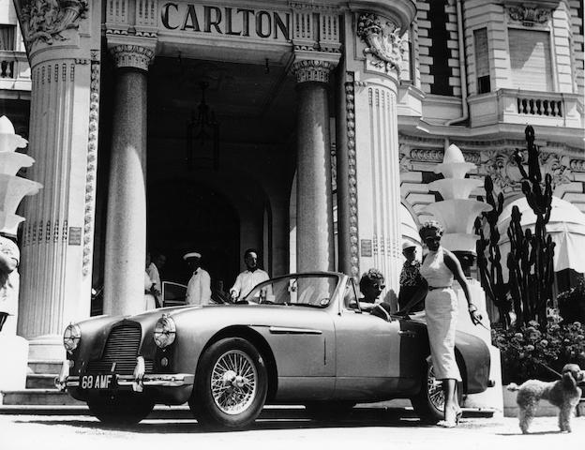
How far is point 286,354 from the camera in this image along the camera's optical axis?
794cm

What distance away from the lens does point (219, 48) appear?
15797 millimetres

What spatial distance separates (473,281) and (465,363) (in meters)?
2.27

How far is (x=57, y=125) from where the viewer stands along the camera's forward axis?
14.7m

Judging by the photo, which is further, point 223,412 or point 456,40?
point 456,40

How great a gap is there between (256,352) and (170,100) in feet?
41.0

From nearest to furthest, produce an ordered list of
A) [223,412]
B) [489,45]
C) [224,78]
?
[223,412] → [224,78] → [489,45]

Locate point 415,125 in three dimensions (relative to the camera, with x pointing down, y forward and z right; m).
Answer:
(-2.58, 23.11, 3.18)

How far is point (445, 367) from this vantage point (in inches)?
339

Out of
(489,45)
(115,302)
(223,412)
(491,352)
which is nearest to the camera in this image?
(223,412)

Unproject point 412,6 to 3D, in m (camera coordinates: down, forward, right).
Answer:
(-4.16, 17.02, 2.29)

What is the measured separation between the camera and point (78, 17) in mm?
15172

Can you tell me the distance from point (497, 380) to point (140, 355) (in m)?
5.11

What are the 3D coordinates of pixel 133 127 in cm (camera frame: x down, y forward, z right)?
(-163, 1505, -267)

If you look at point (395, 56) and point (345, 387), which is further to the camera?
point (395, 56)

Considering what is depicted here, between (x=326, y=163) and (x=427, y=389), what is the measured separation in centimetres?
750

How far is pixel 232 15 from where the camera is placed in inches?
627

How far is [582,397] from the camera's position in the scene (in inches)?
445

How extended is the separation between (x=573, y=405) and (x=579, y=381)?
0.76 ft

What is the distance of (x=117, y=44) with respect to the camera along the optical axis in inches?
599

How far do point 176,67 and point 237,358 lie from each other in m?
10.9

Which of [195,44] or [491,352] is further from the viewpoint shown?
[195,44]

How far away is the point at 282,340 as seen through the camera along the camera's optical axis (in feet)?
26.0
